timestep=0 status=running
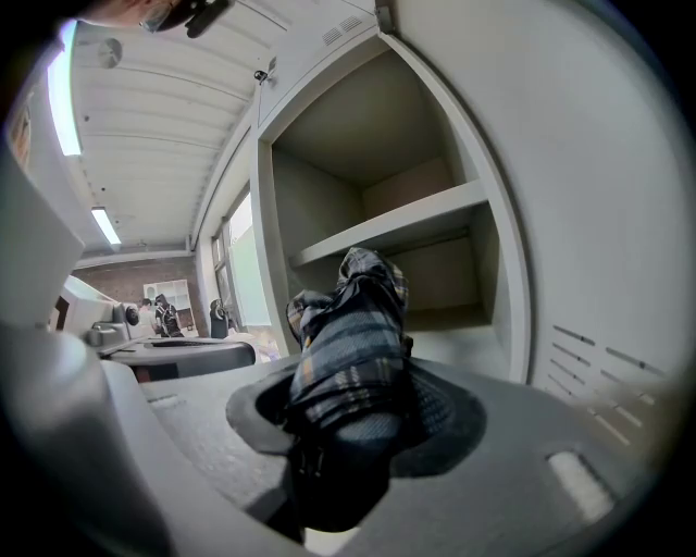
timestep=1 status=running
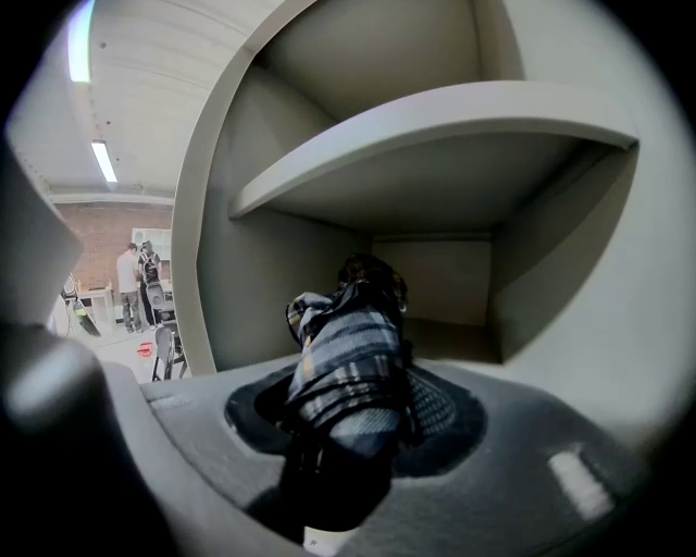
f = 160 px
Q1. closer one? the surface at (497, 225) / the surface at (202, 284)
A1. The surface at (202, 284).

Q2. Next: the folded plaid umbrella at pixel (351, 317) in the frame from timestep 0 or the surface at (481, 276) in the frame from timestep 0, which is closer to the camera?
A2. The folded plaid umbrella at pixel (351, 317) in the frame from timestep 0.

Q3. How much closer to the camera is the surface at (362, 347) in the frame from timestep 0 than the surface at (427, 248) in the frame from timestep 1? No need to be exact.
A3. 12 in.

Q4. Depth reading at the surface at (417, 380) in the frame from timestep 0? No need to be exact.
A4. 3 in.

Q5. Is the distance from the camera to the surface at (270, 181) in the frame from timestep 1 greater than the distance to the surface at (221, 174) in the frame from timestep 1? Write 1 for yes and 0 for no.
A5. 0

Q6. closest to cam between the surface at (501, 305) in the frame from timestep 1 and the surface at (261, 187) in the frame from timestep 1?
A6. The surface at (261, 187) in the frame from timestep 1.

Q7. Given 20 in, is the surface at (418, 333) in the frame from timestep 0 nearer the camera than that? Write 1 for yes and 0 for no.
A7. 1

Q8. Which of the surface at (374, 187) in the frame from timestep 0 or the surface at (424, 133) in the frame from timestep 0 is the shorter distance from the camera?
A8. The surface at (424, 133) in the frame from timestep 0.

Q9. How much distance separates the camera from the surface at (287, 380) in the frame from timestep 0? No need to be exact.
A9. 3 in.

